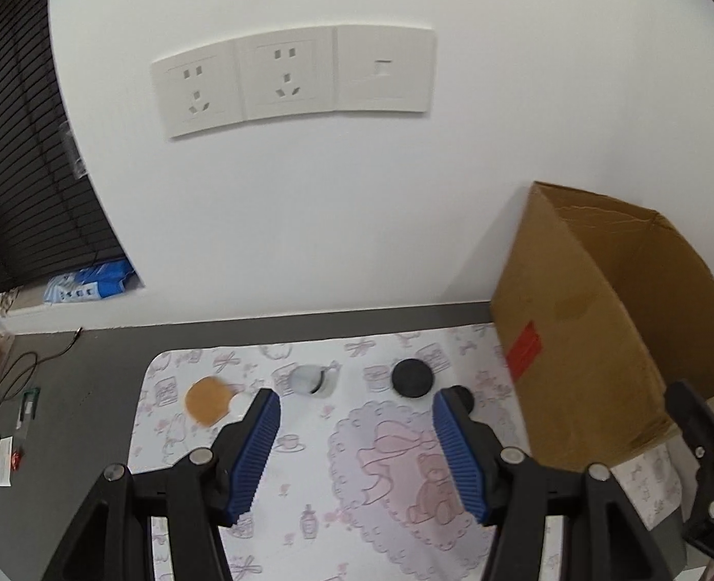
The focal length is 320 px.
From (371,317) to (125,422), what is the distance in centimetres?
40.1

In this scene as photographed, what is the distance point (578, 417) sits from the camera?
0.226 meters

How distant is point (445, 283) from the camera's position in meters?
0.442

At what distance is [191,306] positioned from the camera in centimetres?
43.0

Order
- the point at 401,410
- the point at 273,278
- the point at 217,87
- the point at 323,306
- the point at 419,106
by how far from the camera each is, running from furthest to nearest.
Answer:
the point at 323,306
the point at 273,278
the point at 401,410
the point at 419,106
the point at 217,87

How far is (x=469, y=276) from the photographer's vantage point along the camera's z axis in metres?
0.434

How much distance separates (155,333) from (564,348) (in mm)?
568

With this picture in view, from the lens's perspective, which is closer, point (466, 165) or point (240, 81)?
point (240, 81)

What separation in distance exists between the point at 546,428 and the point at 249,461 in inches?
13.06

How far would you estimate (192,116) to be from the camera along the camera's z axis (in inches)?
9.25

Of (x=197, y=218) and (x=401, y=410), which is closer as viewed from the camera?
(x=197, y=218)

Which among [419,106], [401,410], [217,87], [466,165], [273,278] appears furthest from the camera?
[273,278]

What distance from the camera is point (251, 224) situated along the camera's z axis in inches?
13.43

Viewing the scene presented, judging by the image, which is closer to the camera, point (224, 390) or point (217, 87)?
point (217, 87)

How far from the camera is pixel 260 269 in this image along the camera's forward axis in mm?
393

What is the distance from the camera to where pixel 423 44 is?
0.209 meters

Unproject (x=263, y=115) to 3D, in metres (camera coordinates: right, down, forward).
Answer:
(-0.085, -0.162, 0.249)

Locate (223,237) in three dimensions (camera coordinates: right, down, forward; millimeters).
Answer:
(-158, -65, 349)

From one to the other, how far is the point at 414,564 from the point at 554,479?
283 millimetres

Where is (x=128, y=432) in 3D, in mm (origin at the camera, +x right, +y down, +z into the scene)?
(-320, 191, 320)

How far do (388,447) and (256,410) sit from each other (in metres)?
0.275

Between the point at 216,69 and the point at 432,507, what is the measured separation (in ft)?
1.574

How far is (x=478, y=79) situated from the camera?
0.771 feet
